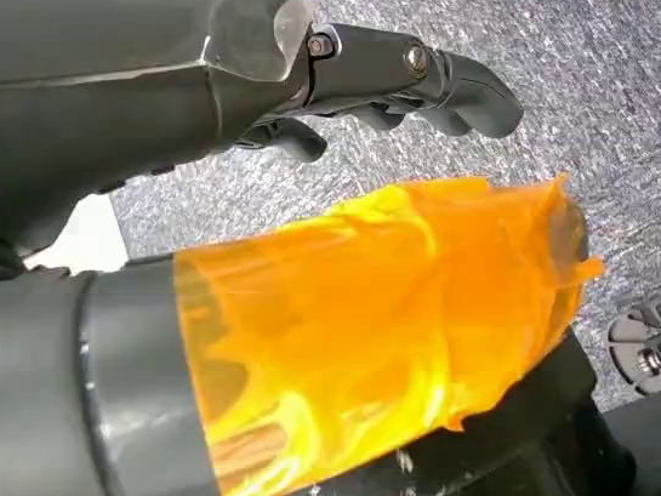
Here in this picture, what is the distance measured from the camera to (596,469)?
0.080m

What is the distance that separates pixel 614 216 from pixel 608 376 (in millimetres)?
137

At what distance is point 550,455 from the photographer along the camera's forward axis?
0.074 meters

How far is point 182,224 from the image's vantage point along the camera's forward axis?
0.828 metres

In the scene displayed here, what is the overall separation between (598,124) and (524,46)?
0.099 metres

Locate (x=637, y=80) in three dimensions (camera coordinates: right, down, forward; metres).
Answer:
(0.244, -0.134, 0.389)

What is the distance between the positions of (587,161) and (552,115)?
0.052 meters

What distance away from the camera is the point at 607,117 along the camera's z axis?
40.7 cm

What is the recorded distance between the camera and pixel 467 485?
2.74 inches

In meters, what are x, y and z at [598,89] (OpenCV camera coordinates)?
(0.223, -0.132, 0.410)

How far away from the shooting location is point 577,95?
1.386 feet

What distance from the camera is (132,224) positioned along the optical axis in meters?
0.924

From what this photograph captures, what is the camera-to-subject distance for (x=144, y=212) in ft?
2.934

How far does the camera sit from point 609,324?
1.343 ft

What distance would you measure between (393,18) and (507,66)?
14.4cm

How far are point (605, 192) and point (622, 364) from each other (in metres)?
0.144

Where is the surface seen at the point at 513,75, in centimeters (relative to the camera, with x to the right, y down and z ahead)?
(16.7, -15.7, 46.1)
